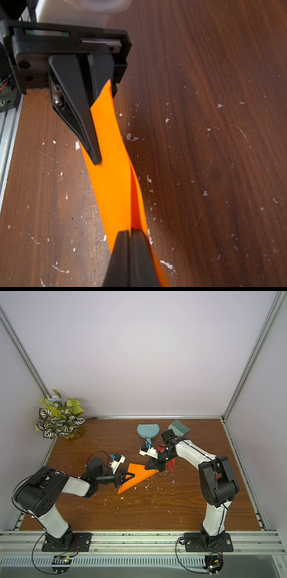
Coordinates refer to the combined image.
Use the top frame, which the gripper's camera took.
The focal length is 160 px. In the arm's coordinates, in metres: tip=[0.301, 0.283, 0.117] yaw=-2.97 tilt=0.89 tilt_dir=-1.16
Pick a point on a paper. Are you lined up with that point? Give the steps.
Paper: at (114, 177)
Going straight down, the gripper lands at: (149, 230)
Error right in the image ≈ -0.005 m
Error up in the image ≈ 0.033 m
Image right, in the arm's axes = (cos(yaw), sin(yaw)) = (cos(-2.97), sin(-2.97)) = (-0.985, -0.171)
Image up, in the arm's axes = (-sin(yaw), cos(yaw)) = (0.171, -0.985)
Move = error right × image right + error up × image up = -0.005 × (-0.985, -0.171) + 0.033 × (0.171, -0.985) = (0.011, -0.032) m
Goal = tip + move = (0.301, 0.283) + (0.011, -0.032) = (0.312, 0.251) m
Length of the move = √(0.011² + (-0.032)²) = 0.034 m
Lined up (within 0.02 m)? 0.034 ≥ 0.02, so no
